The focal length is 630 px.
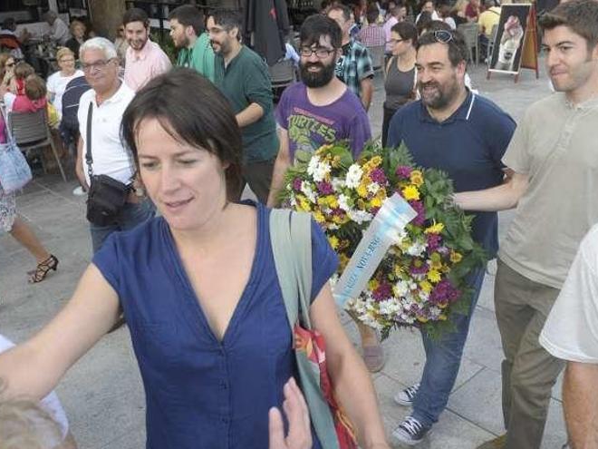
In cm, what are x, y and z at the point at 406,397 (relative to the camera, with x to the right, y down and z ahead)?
(62, 101, 364)

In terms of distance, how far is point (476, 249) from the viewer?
275 centimetres

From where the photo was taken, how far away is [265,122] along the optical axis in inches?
206

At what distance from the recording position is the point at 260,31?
7.79 metres

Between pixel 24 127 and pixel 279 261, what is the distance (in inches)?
277

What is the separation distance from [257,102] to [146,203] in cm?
126

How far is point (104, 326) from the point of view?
5.40 feet

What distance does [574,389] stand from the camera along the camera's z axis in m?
1.83

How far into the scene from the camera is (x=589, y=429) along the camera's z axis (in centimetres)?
184

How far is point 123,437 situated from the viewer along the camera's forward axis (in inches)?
139

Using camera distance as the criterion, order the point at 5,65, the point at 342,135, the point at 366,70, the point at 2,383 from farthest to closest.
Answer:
the point at 5,65
the point at 366,70
the point at 342,135
the point at 2,383

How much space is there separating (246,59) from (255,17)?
9.65 ft

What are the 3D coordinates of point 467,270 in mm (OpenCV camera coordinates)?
(747, 205, 2781)

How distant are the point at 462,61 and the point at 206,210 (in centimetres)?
206

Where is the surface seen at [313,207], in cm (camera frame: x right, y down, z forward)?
(7, -8, 294)

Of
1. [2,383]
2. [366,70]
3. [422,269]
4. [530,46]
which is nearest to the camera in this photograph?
[2,383]

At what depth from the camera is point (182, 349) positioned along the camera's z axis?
1586 millimetres

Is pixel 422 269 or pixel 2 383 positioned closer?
pixel 2 383

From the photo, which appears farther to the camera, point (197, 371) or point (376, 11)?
point (376, 11)

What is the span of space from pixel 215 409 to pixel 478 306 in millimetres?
3469

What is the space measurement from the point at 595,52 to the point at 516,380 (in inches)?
58.4

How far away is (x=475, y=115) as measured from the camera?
3071 mm

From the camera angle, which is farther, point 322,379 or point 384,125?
point 384,125
